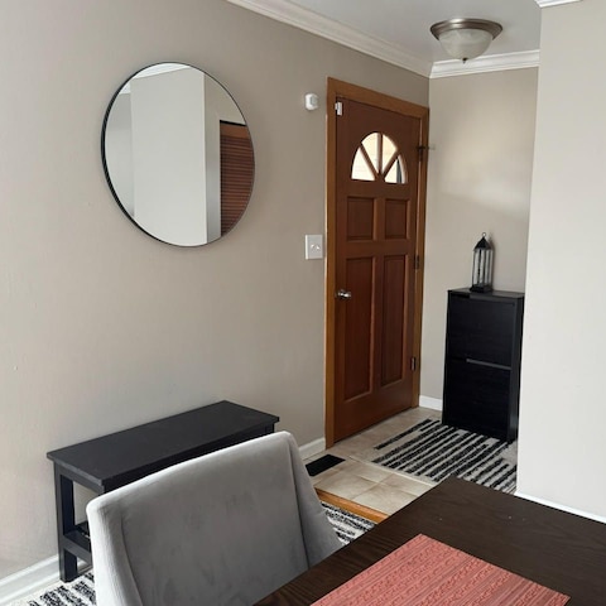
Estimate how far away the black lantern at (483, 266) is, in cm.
380.7
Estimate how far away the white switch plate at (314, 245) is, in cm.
323.8
